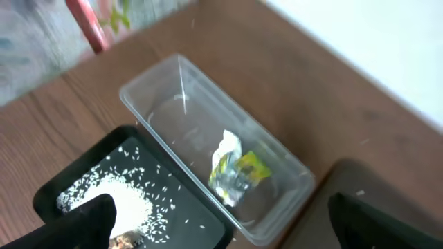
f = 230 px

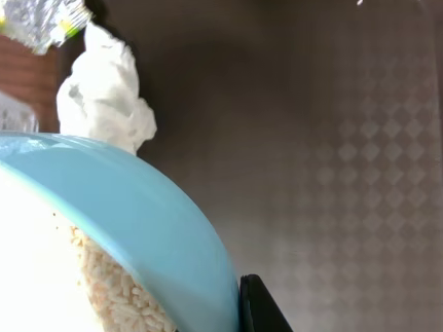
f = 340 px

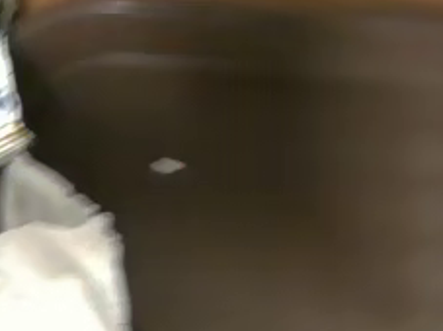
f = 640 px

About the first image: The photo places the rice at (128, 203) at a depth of 37.9 centimeters.
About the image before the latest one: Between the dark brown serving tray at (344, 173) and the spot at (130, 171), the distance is 19.6 centimeters.
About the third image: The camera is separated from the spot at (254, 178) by 19.0 centimeters.
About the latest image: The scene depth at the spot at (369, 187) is 19.4 centimeters.
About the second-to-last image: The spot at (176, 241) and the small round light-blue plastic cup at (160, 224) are 0.5 centimeters apart.
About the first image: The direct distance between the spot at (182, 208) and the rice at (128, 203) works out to 9.3 centimeters.
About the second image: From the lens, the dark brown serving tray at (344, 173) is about 24.7 centimeters away.
